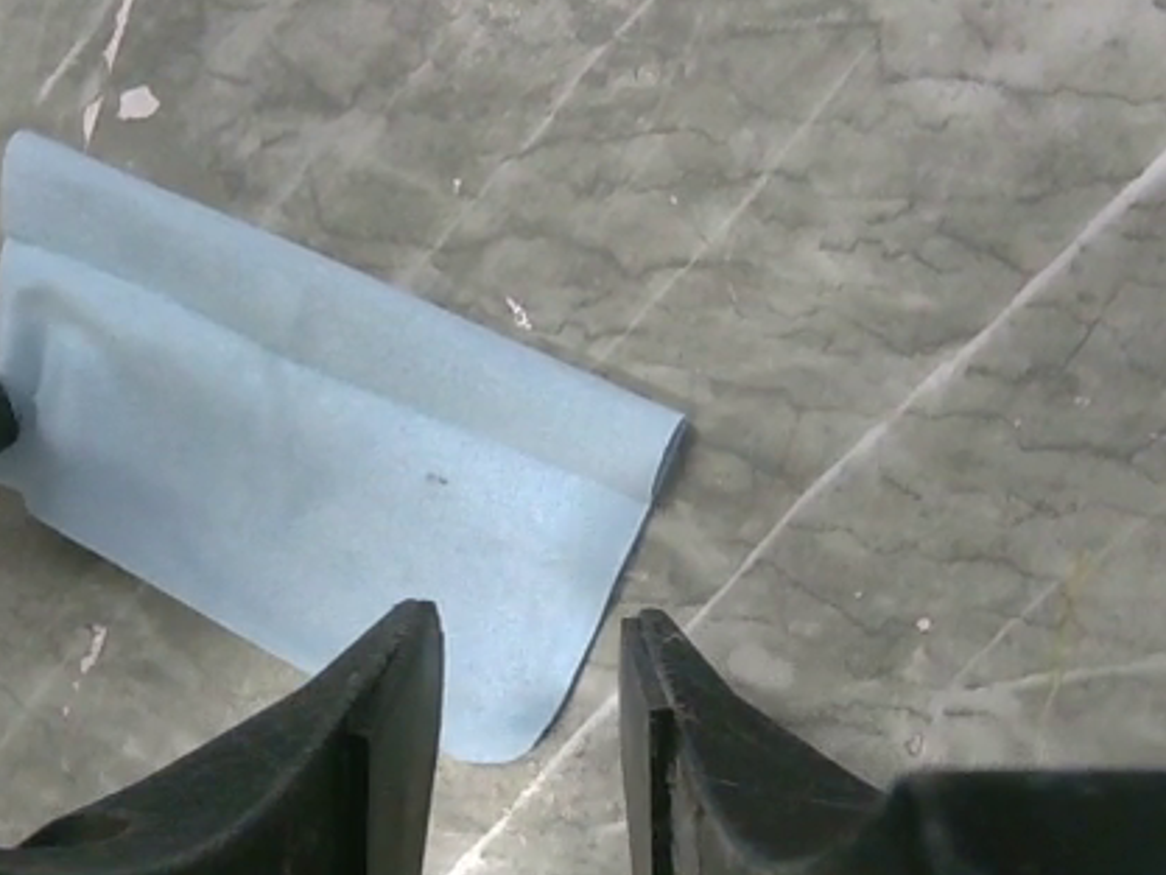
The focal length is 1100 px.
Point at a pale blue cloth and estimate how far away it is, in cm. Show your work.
Position in the image: (306, 448)
Endpoints: (204, 611), (355, 271)
Size in the image = sqrt((355 - 204)**2 + (611 - 271)**2) = 372 px
Physical size ~ 6.8 cm
Distance from the camera = focal length * physical size / size in the image = 1100 * 6.8 / 372 = 20.1 cm
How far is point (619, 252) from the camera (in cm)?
17.7
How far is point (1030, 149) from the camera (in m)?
0.16
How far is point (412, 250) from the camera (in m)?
0.19
